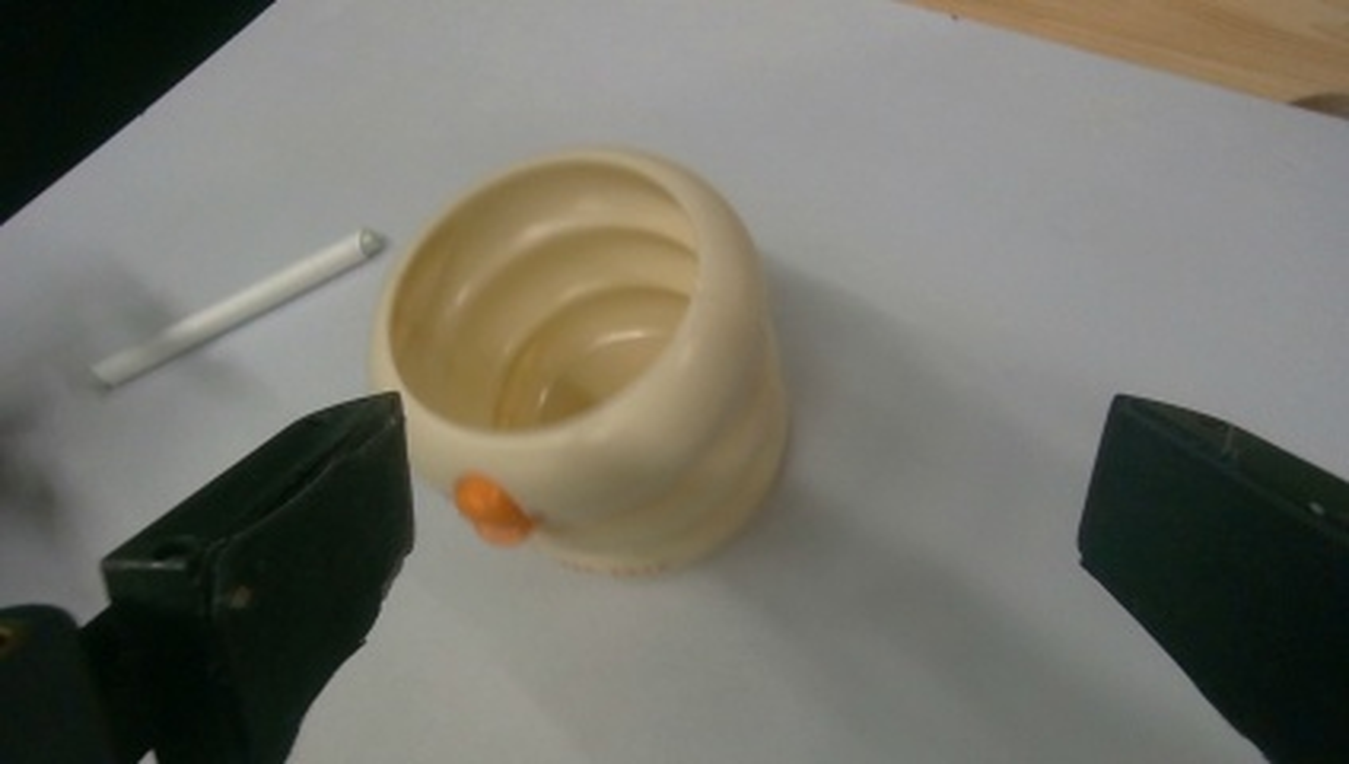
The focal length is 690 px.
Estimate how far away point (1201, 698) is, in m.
0.181
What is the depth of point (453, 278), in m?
0.193
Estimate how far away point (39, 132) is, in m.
0.431
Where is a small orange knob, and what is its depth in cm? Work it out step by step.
Location: (491, 507)
Edges: (457, 481), (520, 539)
Apparent span = √((520 - 457)² + (539 - 481)²) = 86 px
True span ≈ 1.9 cm
Depth = focal length · true span / apparent span = 690 · 1.9 / 86 = 15.2 cm
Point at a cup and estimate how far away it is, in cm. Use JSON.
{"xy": [580, 361], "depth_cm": 23.9}
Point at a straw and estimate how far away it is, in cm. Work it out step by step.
Location: (240, 304)
Edges: (97, 378), (382, 235)
Apparent span = √((382 - 97)² + (378 - 235)²) = 319 px
True span ≈ 14.4 cm
Depth = focal length · true span / apparent span = 690 · 14.4 / 319 = 31.1 cm
